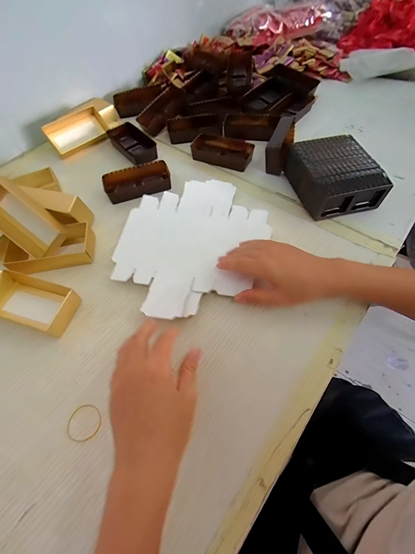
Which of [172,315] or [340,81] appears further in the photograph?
[340,81]

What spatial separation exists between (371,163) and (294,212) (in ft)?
0.43

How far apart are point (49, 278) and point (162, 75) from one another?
1.938 ft

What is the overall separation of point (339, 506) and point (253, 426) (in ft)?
0.56

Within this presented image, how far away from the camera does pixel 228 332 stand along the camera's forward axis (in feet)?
1.05

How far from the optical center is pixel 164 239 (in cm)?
39.3

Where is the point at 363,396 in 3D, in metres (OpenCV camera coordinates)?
(0.279, 0.214, 0.470)

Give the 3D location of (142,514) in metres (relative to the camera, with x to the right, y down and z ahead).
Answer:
(-0.044, 0.163, 0.180)

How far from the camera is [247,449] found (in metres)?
0.26

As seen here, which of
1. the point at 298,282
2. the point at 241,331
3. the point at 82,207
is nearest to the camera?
the point at 298,282

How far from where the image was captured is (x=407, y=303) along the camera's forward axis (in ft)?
0.98

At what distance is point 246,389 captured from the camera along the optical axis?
0.29 m

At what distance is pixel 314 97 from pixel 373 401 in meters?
0.65

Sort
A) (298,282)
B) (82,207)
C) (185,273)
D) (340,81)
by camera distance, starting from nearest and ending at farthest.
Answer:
(298,282) < (185,273) < (82,207) < (340,81)

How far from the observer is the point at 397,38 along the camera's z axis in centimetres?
71.6

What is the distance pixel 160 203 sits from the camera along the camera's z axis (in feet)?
1.39

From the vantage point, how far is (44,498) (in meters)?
0.26

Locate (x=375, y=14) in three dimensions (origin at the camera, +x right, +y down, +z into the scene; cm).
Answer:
(48.4, -75.5, 75.3)

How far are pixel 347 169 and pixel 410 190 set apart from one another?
0.491 ft

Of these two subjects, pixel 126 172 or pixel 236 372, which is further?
pixel 126 172

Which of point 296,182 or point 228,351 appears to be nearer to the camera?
point 228,351

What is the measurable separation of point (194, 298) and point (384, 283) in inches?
8.68

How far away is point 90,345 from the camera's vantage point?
12.85 inches
